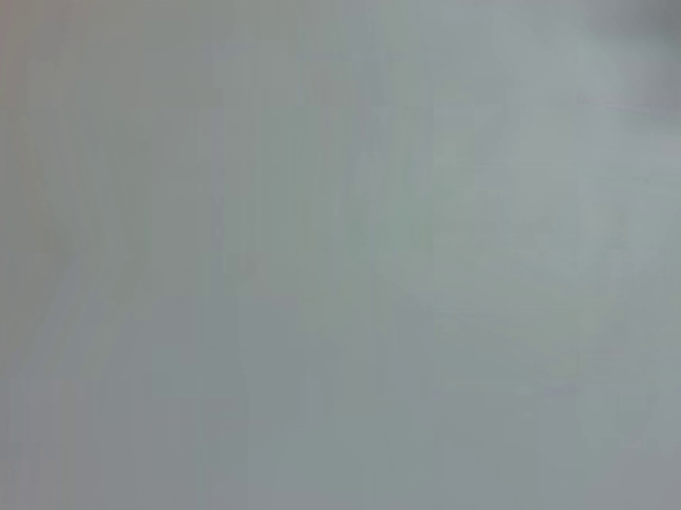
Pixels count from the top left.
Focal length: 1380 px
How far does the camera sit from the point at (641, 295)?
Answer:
Approximately 27.2 centimeters
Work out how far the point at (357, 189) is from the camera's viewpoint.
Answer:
Approximately 28.8 centimeters
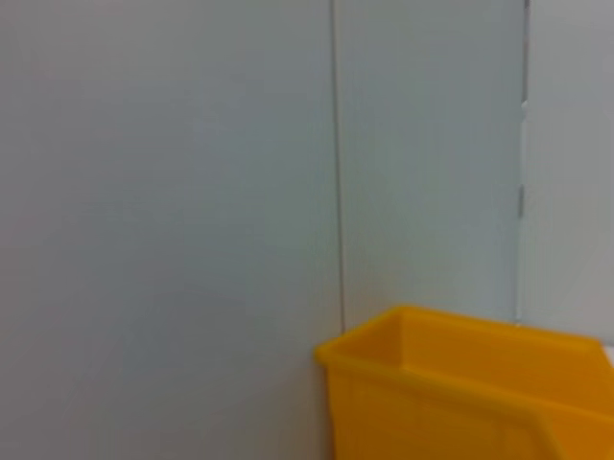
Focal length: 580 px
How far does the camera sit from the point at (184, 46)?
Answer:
Approximately 36.2 centimeters
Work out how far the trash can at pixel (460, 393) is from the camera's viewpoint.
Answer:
Approximately 40.7 centimeters
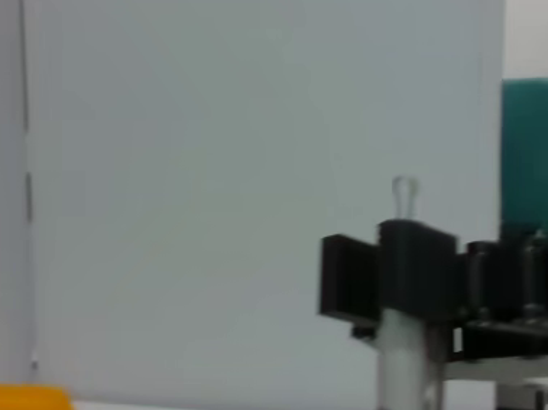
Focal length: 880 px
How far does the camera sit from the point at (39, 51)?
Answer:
Approximately 75.5 centimeters
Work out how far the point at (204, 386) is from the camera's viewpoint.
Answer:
Approximately 77.6 centimeters
